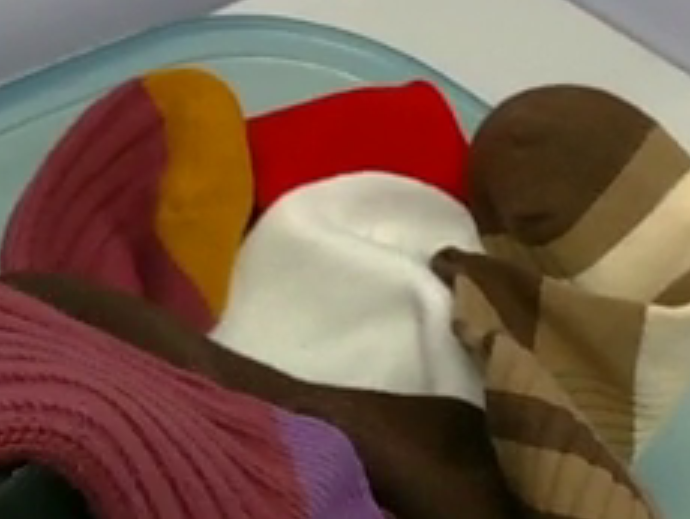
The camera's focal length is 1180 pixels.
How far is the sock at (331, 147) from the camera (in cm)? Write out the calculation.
Real size: about 6.4 cm
Edge pixels: (252, 154), (464, 138)
Apparent size = sqrt((464 - 252)^2 + (154 - 138)^2) = 213 px
Depth = focal length * real size / apparent size = 1180 * 6.4 / 213 = 35.5 cm
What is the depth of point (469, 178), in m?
0.349
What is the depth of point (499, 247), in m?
0.345
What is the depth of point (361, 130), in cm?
34.3
